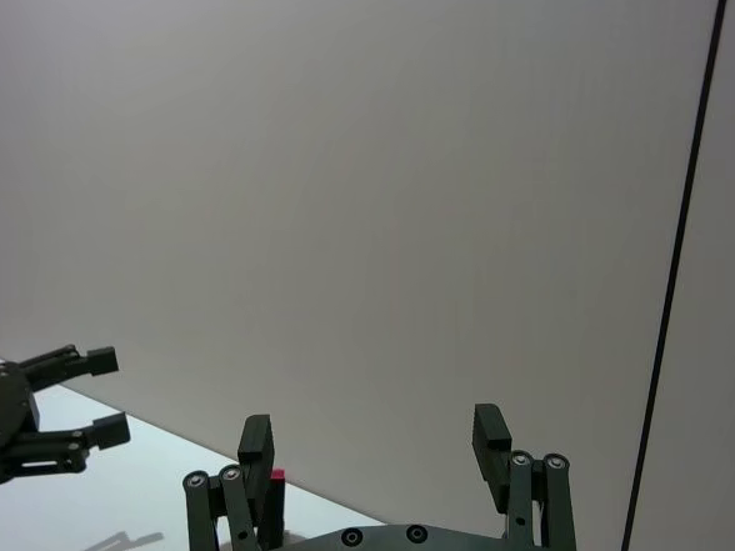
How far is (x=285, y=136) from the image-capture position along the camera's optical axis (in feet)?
1.428

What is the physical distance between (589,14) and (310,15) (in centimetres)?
21.3

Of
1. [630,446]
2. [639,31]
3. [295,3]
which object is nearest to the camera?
[639,31]

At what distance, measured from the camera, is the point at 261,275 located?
48.1 cm

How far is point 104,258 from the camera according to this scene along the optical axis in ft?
1.965

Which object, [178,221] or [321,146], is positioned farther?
[178,221]

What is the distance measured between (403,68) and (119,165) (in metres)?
0.362

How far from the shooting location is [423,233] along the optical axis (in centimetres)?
38.6

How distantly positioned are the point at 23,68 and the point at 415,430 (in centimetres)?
65.0

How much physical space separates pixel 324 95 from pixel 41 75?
1.390 ft

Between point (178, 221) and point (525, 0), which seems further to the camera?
point (178, 221)

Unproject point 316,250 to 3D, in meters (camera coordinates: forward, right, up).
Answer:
(0.442, -0.046, 0.022)

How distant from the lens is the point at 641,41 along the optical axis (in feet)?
0.928

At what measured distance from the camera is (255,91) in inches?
17.40

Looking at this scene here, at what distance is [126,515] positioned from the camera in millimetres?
451

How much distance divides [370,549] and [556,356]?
28.1 cm

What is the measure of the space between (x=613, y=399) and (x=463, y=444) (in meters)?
0.125

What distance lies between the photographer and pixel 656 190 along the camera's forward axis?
0.975 ft

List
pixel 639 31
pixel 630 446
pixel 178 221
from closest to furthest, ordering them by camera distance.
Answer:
pixel 639 31
pixel 630 446
pixel 178 221

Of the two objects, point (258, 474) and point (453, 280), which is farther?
point (453, 280)

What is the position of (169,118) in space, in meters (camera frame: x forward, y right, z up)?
(0.502, -0.203, 0.162)

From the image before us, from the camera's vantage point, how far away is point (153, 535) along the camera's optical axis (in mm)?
429

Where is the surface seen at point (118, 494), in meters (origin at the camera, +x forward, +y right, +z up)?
(0.478, -0.247, -0.217)
